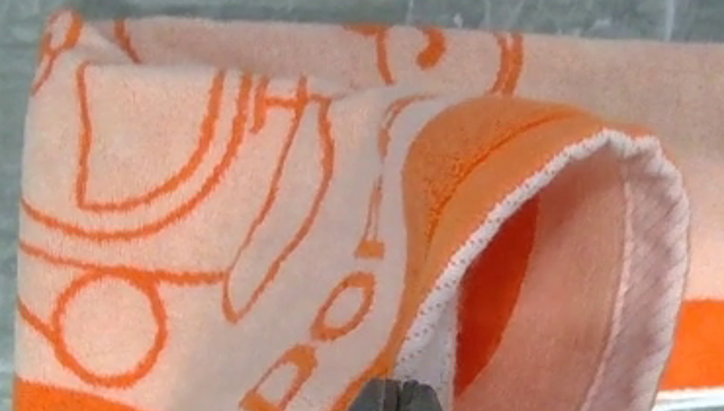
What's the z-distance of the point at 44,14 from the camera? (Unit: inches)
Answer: 14 inches.
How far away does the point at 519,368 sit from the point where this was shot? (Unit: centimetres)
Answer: 19 centimetres.
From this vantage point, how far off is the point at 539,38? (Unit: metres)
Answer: 0.37 metres.
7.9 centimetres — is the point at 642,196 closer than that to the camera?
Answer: No.
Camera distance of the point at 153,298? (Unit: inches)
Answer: 13 inches.
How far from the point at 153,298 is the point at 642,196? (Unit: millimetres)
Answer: 221 millimetres.
